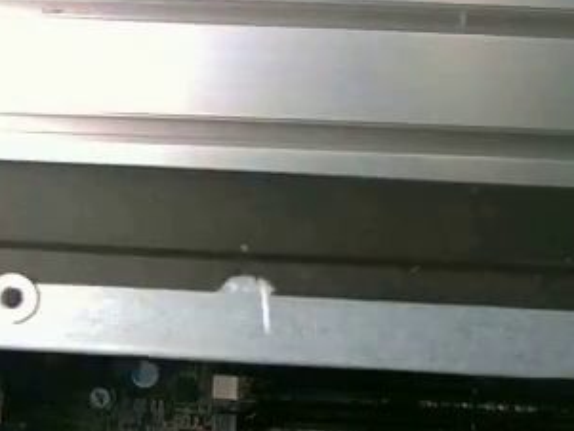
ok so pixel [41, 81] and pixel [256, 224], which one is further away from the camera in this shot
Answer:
Pixel [41, 81]
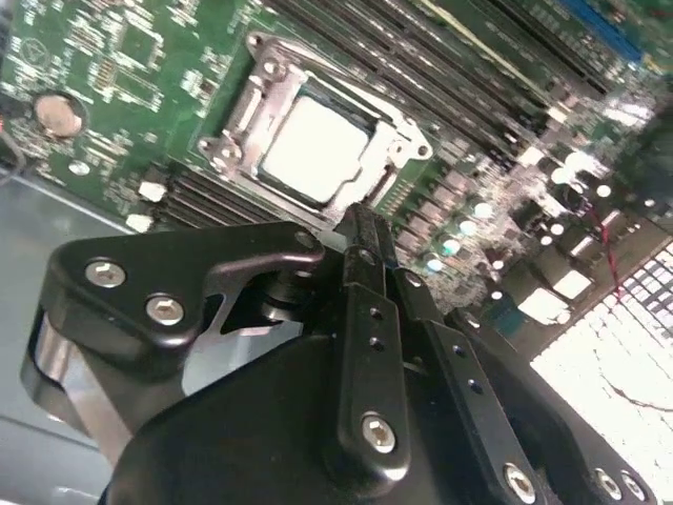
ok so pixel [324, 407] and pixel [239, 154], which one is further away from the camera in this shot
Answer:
Pixel [239, 154]
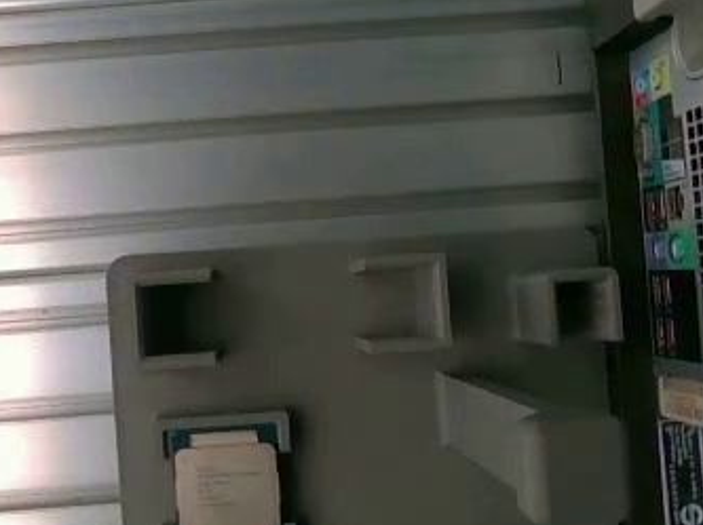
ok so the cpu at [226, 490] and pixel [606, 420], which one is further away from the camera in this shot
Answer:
The cpu at [226, 490]
